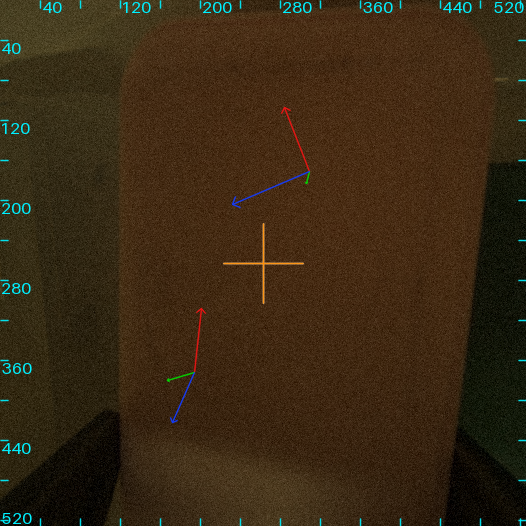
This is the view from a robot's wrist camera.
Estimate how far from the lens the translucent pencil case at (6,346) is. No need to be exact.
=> About 5in from the camera.
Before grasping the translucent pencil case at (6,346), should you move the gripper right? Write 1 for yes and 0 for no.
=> 0
